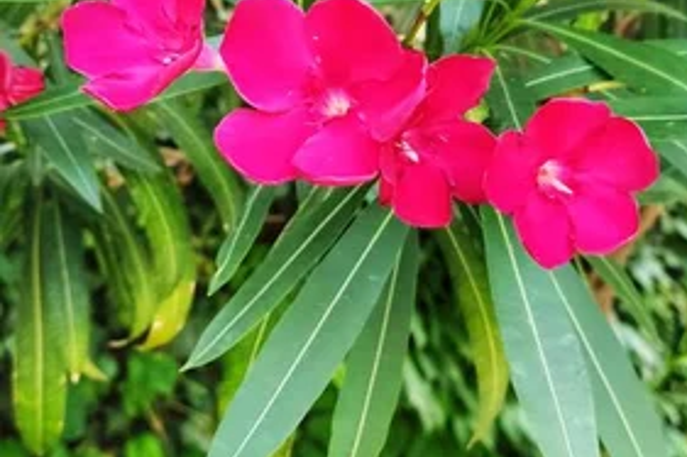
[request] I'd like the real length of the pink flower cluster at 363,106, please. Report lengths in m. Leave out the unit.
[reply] 0.139
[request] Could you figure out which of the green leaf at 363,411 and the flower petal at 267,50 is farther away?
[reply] green leaf
